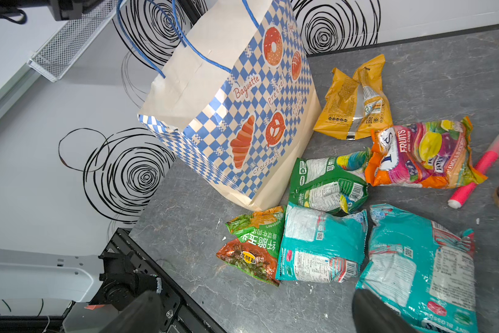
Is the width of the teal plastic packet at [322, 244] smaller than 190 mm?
Yes
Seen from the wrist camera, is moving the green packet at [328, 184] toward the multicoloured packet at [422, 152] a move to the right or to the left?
Right
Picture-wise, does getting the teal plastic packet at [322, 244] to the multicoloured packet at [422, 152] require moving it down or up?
Up
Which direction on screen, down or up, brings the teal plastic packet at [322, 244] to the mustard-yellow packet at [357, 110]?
Up
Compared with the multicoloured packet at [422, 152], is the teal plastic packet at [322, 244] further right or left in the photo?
Left
